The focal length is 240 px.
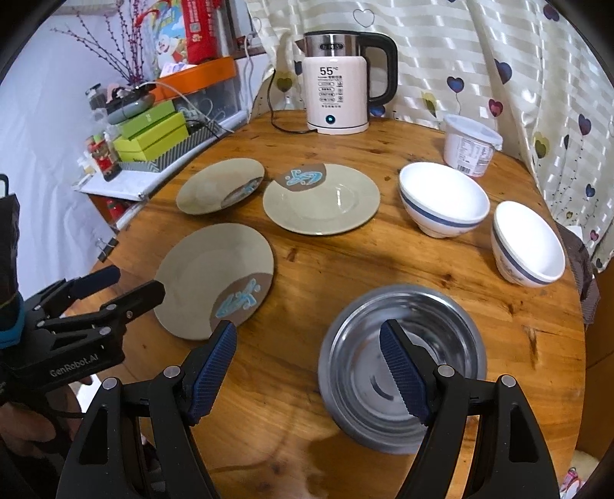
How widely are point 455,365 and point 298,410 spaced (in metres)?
0.13

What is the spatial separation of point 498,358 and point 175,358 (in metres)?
0.32

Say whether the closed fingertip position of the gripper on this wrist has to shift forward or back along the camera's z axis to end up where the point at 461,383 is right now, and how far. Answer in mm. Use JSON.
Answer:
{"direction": "back", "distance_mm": 69}

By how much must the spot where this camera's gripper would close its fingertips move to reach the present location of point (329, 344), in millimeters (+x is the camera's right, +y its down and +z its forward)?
(15, 22, 28)

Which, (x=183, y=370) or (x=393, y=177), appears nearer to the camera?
(x=183, y=370)

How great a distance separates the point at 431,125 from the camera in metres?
0.47

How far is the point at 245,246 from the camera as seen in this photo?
26.2 cm

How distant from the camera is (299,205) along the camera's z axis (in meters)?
0.30

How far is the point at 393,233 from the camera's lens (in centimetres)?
26.4

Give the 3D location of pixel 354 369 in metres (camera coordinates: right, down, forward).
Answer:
(0.037, 0.084, 0.165)

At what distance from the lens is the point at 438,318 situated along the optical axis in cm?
16.6

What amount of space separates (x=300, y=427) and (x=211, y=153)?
20.86 inches

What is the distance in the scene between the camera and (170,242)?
296 mm

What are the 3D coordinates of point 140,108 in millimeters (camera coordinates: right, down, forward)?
(-428, -388, 397)

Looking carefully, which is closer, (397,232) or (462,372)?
(462,372)

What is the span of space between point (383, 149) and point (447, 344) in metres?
0.37

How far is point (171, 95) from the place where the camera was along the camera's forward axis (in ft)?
1.61

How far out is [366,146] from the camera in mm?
406

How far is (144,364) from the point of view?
19.0 cm

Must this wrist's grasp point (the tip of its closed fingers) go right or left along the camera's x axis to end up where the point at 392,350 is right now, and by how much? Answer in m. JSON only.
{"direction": "right", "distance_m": 0.037}

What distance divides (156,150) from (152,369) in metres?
0.52

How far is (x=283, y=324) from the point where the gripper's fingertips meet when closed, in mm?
88

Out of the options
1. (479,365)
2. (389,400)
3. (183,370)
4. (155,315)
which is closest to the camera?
(183,370)

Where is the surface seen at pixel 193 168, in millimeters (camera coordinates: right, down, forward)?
(-239, -193, 429)

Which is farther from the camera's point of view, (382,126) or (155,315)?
(382,126)

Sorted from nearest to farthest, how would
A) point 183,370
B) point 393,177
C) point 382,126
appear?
point 183,370 < point 393,177 < point 382,126

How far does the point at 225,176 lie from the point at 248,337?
0.28 metres
